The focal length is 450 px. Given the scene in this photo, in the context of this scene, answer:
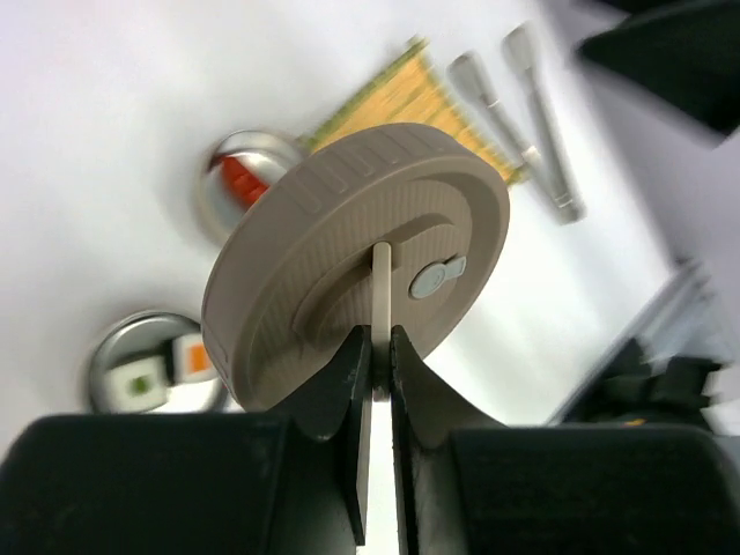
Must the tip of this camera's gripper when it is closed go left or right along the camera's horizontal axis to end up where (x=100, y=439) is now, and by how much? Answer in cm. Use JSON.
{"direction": "left", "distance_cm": 2.2}

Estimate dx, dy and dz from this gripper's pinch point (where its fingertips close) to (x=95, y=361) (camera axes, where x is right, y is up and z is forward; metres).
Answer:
(-0.215, -0.044, 0.192)

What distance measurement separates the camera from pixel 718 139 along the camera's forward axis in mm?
211

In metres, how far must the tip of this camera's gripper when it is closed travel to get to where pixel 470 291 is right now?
0.054

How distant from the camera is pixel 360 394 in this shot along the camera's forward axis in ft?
0.291

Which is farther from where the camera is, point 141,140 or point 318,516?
point 141,140

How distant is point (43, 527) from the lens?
0.030 meters

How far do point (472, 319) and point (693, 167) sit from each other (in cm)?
45.7

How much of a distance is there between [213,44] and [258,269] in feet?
1.368

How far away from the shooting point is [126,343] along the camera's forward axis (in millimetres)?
361

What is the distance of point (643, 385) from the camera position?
56.6 cm

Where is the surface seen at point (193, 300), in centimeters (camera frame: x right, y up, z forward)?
(-16.5, -2.0, 40.7)

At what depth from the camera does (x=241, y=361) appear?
130 millimetres

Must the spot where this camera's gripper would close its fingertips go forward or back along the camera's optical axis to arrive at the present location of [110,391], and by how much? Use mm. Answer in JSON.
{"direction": "forward", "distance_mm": 193}

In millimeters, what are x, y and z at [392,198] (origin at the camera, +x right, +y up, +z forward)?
(5, 22, 127)

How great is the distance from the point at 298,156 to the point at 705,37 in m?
0.339

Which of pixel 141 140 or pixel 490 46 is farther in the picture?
pixel 490 46

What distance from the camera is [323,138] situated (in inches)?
18.45

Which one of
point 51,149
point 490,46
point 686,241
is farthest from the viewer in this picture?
point 686,241

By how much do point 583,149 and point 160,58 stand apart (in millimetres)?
575

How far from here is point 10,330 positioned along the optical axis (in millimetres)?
345

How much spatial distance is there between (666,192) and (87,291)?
820 mm

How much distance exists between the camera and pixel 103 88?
0.394 m

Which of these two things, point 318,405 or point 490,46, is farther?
point 490,46

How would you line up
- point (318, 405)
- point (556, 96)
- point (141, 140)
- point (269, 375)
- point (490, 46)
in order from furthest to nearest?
point (556, 96)
point (490, 46)
point (141, 140)
point (269, 375)
point (318, 405)

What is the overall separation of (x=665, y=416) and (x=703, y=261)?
369 millimetres

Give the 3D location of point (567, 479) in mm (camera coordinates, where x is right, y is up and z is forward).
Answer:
(13, -14, 31)
